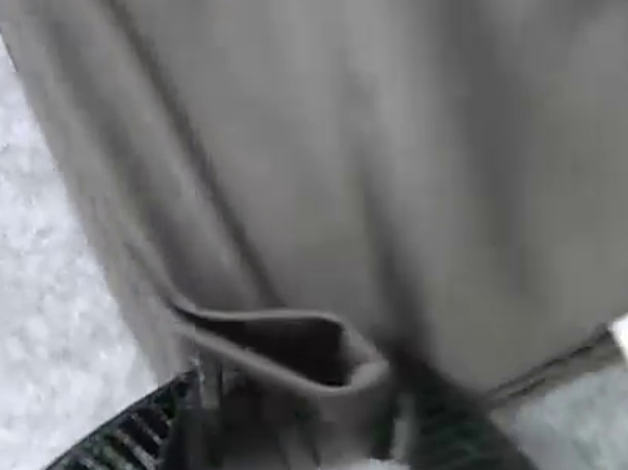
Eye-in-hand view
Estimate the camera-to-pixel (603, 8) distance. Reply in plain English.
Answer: From the lens, pixel (603, 8) is about 4.9 inches away.
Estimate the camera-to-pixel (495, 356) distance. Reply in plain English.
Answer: From the lens, pixel (495, 356) is about 5.0 inches away.
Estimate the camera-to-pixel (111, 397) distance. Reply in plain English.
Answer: From the lens, pixel (111, 397) is about 5.4 inches away.
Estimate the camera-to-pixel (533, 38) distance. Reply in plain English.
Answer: From the lens, pixel (533, 38) is about 4.9 inches away.
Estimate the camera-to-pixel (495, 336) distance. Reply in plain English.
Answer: From the lens, pixel (495, 336) is about 5.0 inches away.
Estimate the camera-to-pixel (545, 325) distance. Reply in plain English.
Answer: From the lens, pixel (545, 325) is about 4.9 inches away.
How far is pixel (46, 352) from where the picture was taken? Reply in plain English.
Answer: Pixel (46, 352) is at a depth of 5.4 inches.
